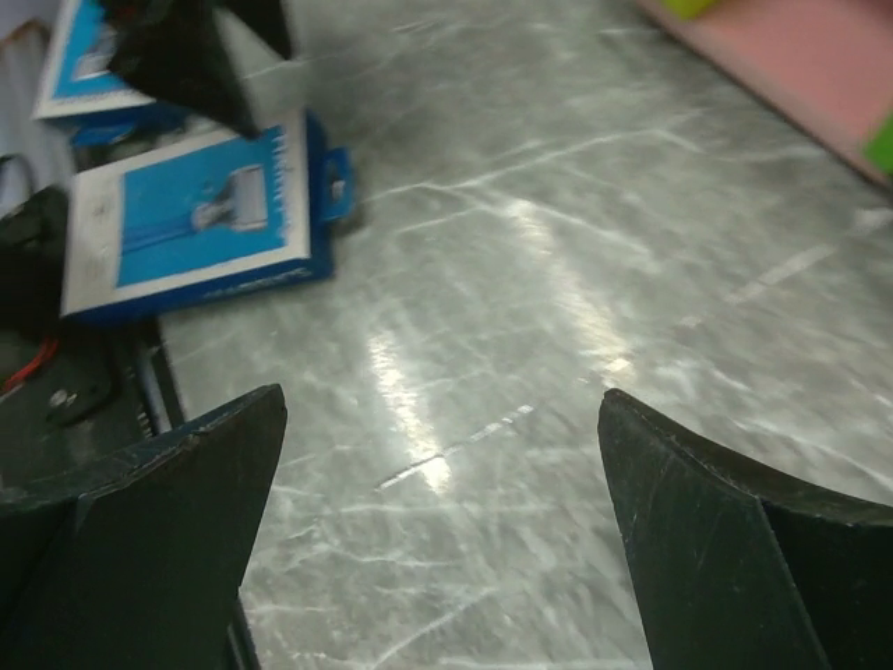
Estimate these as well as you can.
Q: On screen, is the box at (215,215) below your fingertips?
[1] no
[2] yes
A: 1
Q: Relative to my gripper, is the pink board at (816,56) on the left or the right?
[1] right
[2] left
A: 1
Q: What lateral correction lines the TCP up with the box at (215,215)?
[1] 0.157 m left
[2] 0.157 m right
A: 1
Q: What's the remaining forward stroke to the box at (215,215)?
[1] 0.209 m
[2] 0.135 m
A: 1
